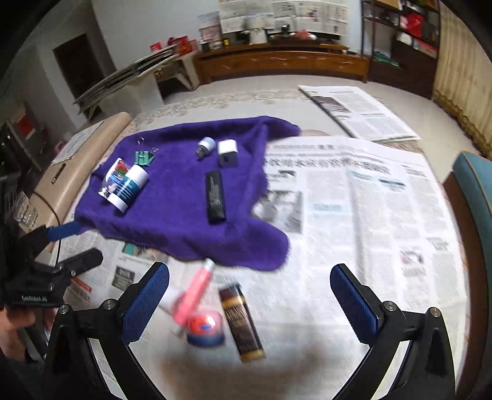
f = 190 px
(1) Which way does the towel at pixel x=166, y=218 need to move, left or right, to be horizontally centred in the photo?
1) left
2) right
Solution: 2)
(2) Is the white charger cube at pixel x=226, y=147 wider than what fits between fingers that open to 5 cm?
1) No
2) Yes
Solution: 1)
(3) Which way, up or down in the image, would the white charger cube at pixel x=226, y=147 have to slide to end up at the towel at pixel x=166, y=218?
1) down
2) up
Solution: 1)
